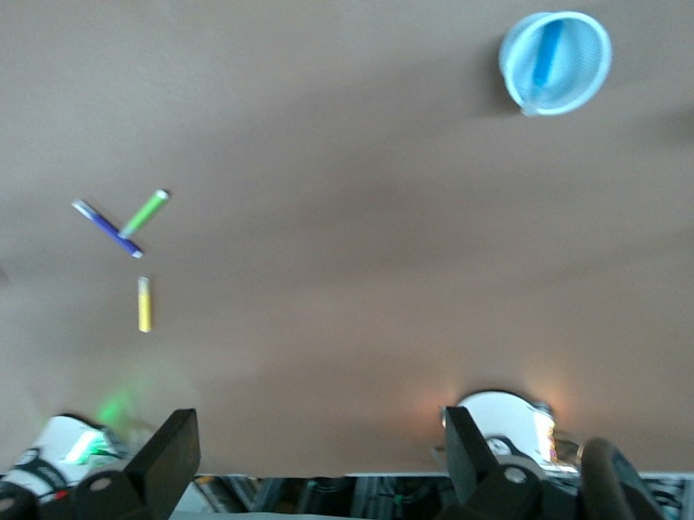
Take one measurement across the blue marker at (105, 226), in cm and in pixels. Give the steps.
Real size ≈ 14.2 cm
Opposite edges: (75, 200), (141, 256)
Size in pixels = √((141 − 75)² + (256 − 200)²) = 87 px
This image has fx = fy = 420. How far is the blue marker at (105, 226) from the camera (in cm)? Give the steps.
Depth = focal length × real size / size in pixels = 420 × 14.2 / 87 = 68.6 cm
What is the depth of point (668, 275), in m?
0.579
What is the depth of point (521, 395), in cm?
74.6
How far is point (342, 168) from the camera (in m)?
0.594
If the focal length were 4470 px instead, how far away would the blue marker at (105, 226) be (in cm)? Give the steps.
Depth = focal length × real size / size in pixels = 4470 × 14.2 / 87 = 729.6 cm
